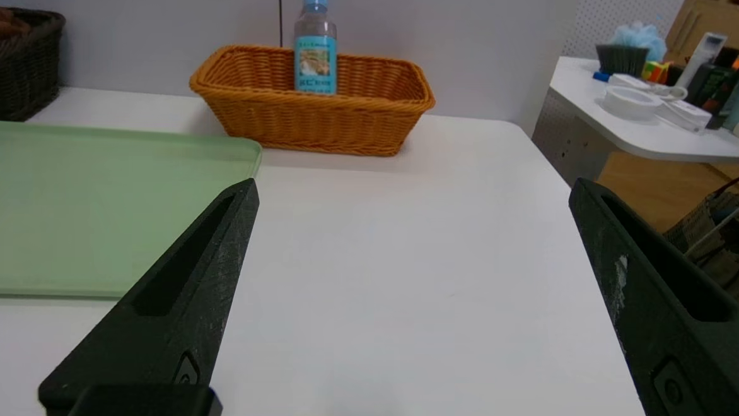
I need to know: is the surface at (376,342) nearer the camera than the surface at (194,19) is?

yes

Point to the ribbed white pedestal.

There isn't a ribbed white pedestal in this view.

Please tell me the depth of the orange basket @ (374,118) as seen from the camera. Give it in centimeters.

49.4 cm

